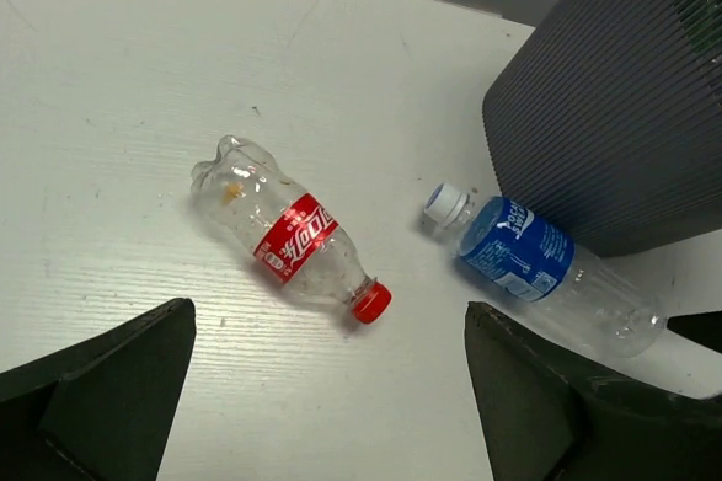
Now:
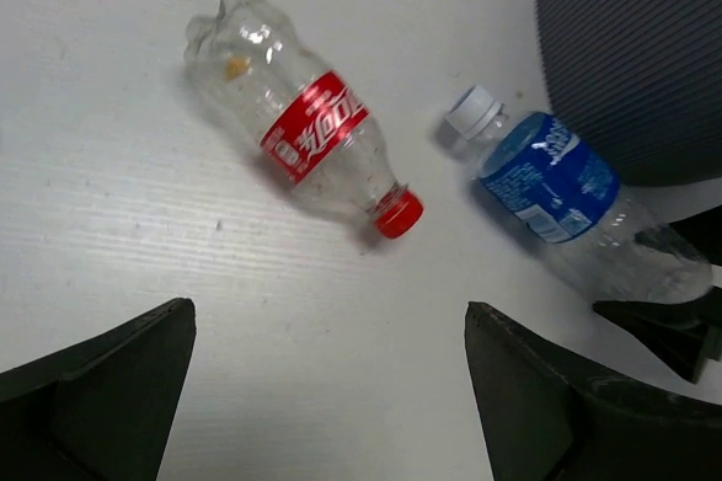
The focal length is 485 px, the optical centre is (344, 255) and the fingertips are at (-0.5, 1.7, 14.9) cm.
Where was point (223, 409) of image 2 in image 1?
out of view
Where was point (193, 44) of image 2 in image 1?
[197, 181]
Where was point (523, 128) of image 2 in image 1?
[488, 211]
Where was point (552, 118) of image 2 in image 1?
[510, 201]
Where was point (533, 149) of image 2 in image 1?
[498, 228]
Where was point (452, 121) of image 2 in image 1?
[430, 213]
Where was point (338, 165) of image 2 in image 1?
[317, 267]
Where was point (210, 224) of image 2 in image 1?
[215, 322]
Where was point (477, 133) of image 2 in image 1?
[452, 220]
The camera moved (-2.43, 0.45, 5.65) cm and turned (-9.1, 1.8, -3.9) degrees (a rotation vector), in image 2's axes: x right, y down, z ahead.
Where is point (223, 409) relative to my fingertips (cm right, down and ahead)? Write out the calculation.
Same point in image 1: out of view, so can't triangulate
Depth by eye ≈ 26.6 cm
Right of the camera = (x - centre x) × depth / focal length = (223 - 344) × 26.6 / 485 = -6.6 cm
Down from the camera = (y - centre y) × depth / focal length = (409 - 255) × 26.6 / 485 = 8.4 cm
Offset = (right, down, depth) - fingertips = (-6.6, 8.4, 26.6) - (-0.5, 1.7, 14.9) = (-6.1, 6.7, 11.7) cm
Would closing now pinch that exact spot? no
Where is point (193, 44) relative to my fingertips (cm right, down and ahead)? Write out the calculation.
Same point in image 1: (197, 181)
Lens distortion: small
Without the rotation = (197, 181) rotated by (9.1, -1.8, 3.9) degrees = (182, 87)
Shift in y = 87 - 44 = 43 px
Pixels from centre = 87 - 255 = -168 px
Depth = (focal length × move down - pixels from centre × move ahead) / shift = (485 × 0.45 - (-168) × 5.65) / 43 = (218.25 - (-949.2)) / 43 = 1167.45 / 43 = 27.2 cm
Right of the camera = (x - centre x) × depth / focal length = (193 - 344) × 27.2 / 485 = -8.5 cm
Down from the camera = (y - centre y) × depth / focal length = (44 - 255) × 27.2 / 485 = -11.8 cm
Offset = (right, down, depth) - fingertips = (-8.5, -11.8, 27.2) - (-0.5, 1.7, 14.9) = (-8.0, -13.5, 12.3) cm
Would closing now pinch that exact spot? no
